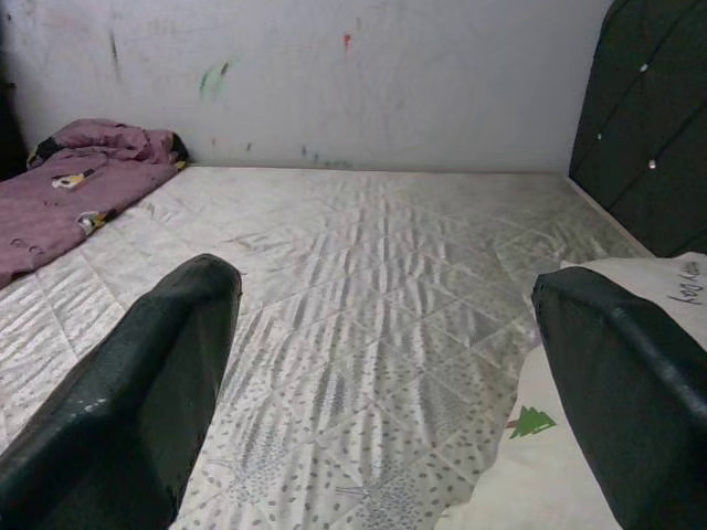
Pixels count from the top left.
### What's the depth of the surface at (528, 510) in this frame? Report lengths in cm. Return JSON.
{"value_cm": 36.3}

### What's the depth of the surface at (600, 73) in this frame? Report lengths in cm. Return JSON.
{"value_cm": 116.9}

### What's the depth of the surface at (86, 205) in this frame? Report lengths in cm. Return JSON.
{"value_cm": 112.2}

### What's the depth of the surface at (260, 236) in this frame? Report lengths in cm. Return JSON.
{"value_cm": 102.1}

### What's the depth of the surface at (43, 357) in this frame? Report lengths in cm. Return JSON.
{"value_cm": 67.8}

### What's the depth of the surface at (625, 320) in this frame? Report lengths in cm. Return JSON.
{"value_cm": 7.3}

